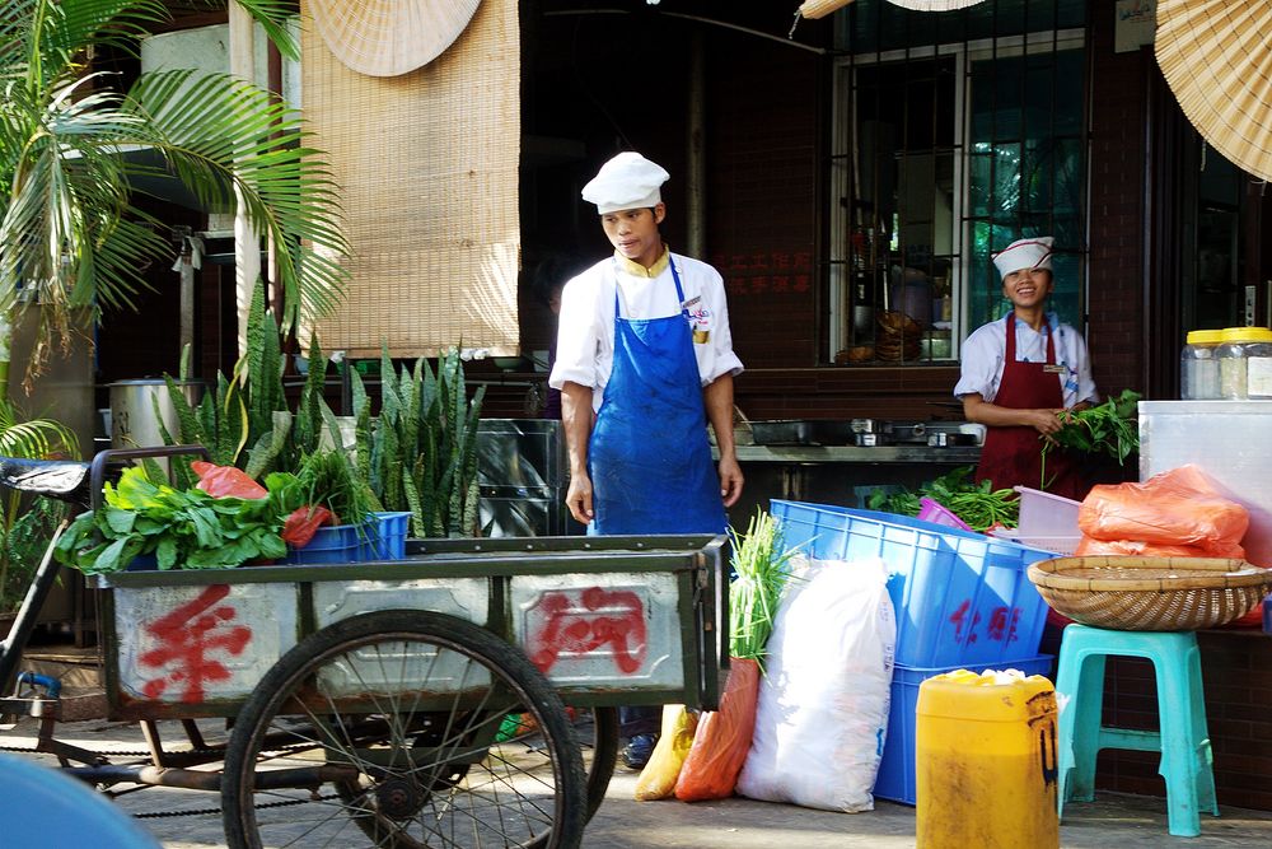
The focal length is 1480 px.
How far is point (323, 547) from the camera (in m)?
4.082
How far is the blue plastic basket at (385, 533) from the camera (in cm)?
421.1
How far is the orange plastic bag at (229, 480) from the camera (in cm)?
407.4
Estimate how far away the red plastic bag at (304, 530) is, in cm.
401.2
